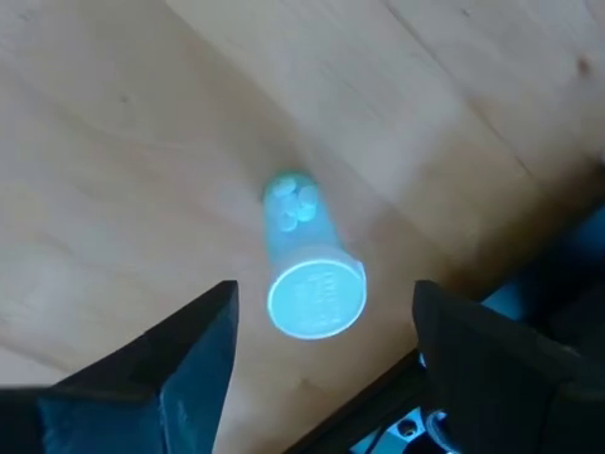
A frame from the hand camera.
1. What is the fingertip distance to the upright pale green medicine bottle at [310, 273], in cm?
0.9 cm
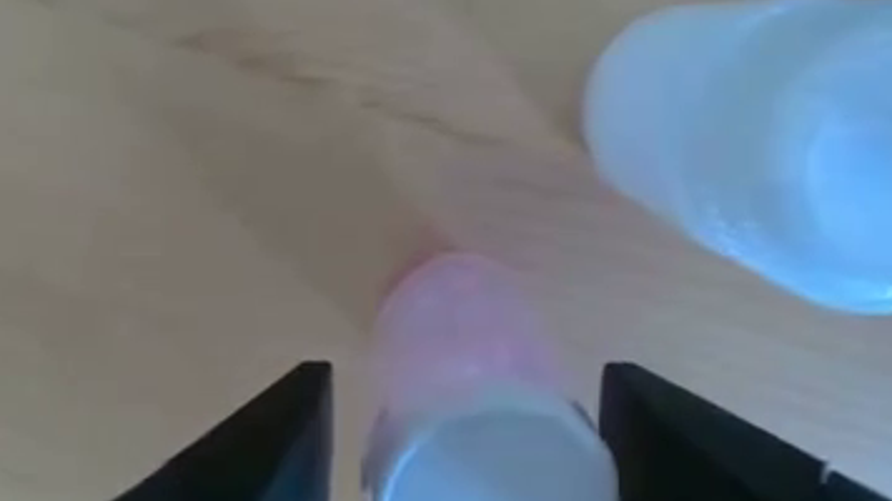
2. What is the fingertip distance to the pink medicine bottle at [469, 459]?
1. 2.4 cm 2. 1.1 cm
1
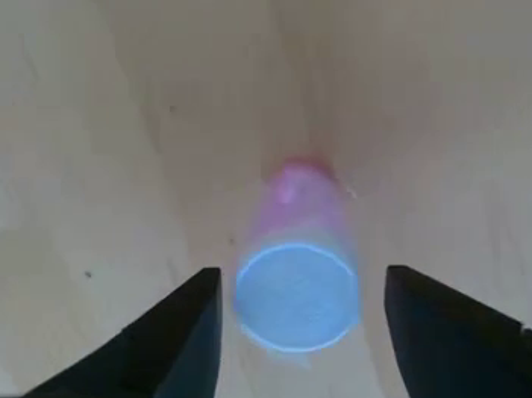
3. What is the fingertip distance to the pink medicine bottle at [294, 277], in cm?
0.7 cm
